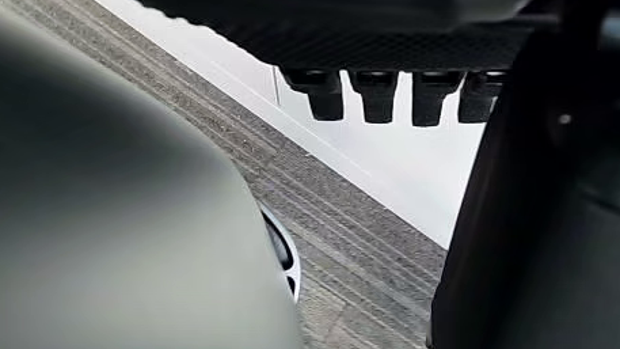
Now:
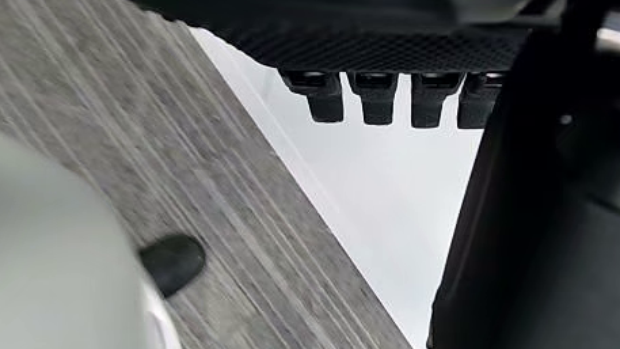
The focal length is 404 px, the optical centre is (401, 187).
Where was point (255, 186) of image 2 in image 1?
[303, 191]
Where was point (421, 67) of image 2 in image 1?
on the gripper
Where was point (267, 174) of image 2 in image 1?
[310, 176]
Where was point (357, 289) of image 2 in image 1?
[431, 253]
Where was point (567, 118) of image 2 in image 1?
on the gripper
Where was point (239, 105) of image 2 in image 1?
[260, 121]
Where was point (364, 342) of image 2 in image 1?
hidden
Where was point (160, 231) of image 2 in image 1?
hidden
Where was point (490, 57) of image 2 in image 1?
on the gripper
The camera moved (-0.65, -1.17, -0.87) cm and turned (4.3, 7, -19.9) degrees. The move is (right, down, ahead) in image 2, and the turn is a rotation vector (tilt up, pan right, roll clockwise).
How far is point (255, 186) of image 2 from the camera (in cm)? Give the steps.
Match in image 1: (303, 191)
Lens distortion: small
With the camera's turn undone = (303, 191) rotated by (-4.3, -7, 19.9) degrees = (249, 178)
Shift in y = 178 - 186 = -8 px, too small to triangulate
Depth by eye ≈ 58.9 cm
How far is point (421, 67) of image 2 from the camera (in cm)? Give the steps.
Match in image 1: it moves with the camera, so can't triangulate
Depth by eye ≈ 7.9 cm
